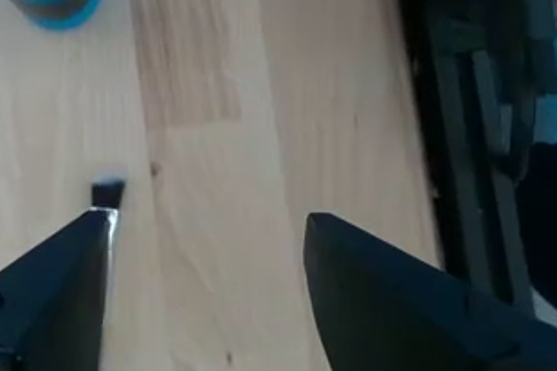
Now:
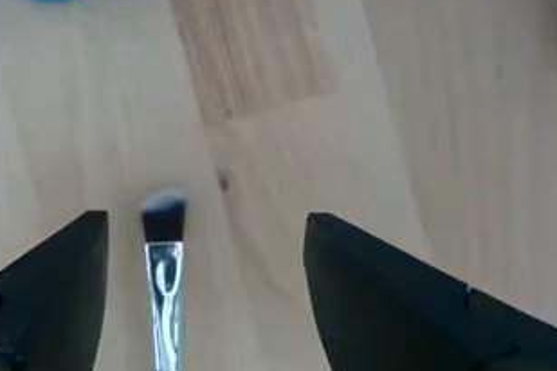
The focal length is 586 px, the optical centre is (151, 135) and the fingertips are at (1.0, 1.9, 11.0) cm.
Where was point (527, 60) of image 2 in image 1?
[378, 114]
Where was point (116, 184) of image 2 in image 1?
[77, 163]
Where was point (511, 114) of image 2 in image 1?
[364, 151]
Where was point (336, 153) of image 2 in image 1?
[235, 162]
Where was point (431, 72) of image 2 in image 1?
[310, 114]
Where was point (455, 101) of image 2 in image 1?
[324, 136]
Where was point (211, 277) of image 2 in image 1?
[137, 242]
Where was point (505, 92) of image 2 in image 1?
[362, 135]
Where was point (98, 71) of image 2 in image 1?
[76, 82]
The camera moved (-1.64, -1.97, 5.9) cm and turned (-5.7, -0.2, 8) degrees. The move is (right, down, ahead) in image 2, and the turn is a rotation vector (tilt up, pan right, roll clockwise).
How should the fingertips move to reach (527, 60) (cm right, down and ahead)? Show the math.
Same point in image 1: (378, 114)
Lens distortion: small
With the camera's turn undone = (378, 114) rotated by (5.7, 0.2, -8) degrees = (374, 23)
Shift in x = 374 - 527 = -153 px
Pixels from centre = 374 - 151 = 223 px
Depth = (focal length * move right - pixels from centre * move ahead) / shift = (586 * (-1.64) - 223 * 5.9) / (-153) = (-961.04 - 1315.7) / (-153) = -2276.74 / (-153) = 14.9 cm
Right of the camera = (x - centre x) * depth / focal length = (527 - 151) * 14.9 / 586 = 9.6 cm
Down from the camera = (y - centre y) * depth / focal length = (60 - 135) * 14.9 / 586 = -1.9 cm
From the fingertips = (right, down, depth) - fingertips = (9.6, -1.9, 14.9) - (1.0, 1.9, 11.0) = (8.6, -3.8, 3.9) cm
If I closed now, would that point be between the fingertips? no
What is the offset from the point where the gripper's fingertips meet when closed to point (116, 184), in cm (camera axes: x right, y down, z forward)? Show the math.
Same point in image 1: (77, 163)
Lens distortion: small
With the camera's turn undone = (77, 163) rotated by (5.7, 0.2, -8) degrees = (80, 115)
Shift in y = 115 - 184 = -69 px
Pixels from centre = 115 - 135 = -20 px
Depth = (focal length * move down - pixels from centre * move ahead) / shift = (586 * (-1.97) - (-20) * 5.9) / (-69) = (-1154.42 - (-118)) / (-69) = -1036.42 / (-69) = 15.0 cm
Right of the camera = (x - centre x) * depth / focal length = (116 - 151) * 15.0 / 586 = -0.9 cm
Down from the camera = (y - centre y) * depth / focal length = (184 - 135) * 15.0 / 586 = 1.3 cm
From the fingertips = (right, down, depth) - fingertips = (-0.9, 1.3, 15.0) - (1.0, 1.9, 11.0) = (-1.9, -0.6, 4.0) cm
If I closed now, would that point be between the fingertips? no
